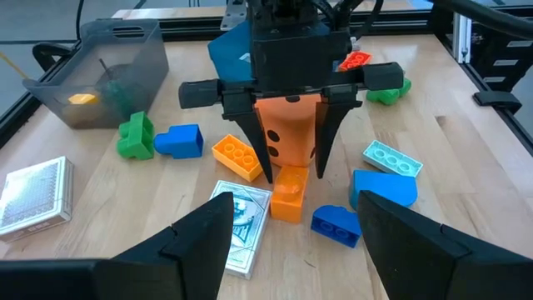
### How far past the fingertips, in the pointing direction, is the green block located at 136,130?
The along-axis distance from the fingertips to the green block located at 136,130 works out to 24.4 cm.

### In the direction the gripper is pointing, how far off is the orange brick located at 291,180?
For the fingertips to be even with the orange brick located at 291,180, the arm must advance 15.9 cm.

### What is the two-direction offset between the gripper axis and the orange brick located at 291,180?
The sideways and vertical offset from the gripper's axis to the orange brick located at 291,180 is 1.3 cm to the right and 6.8 cm down.

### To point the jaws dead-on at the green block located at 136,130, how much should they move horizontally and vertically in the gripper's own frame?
The alignment correction needed for the green block located at 136,130 in the tool frame is 18.5 cm to the left and 3.7 cm down.

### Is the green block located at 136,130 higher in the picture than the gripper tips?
Yes.

